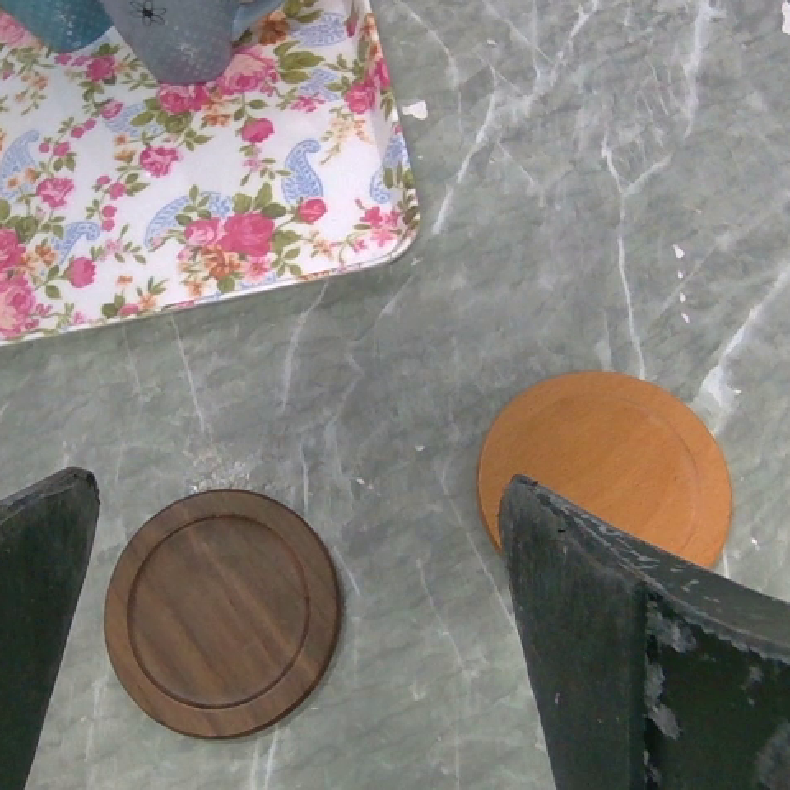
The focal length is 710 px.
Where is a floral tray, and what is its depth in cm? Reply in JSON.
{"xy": [152, 198], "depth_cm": 33.7}
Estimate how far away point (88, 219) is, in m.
0.338
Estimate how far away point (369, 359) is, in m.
0.298
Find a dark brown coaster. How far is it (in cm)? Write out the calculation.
Pixel: (224, 608)
Edges: (223, 491), (223, 736)
Span in the image = 736 - 491 = 245 px
True span ≈ 8.8 cm
Distance from the camera = focal length * true span / span in the image = 710 * 8.8 / 245 = 25.5 cm
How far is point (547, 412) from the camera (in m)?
0.273
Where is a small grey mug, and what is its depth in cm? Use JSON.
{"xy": [181, 33], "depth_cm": 32.3}
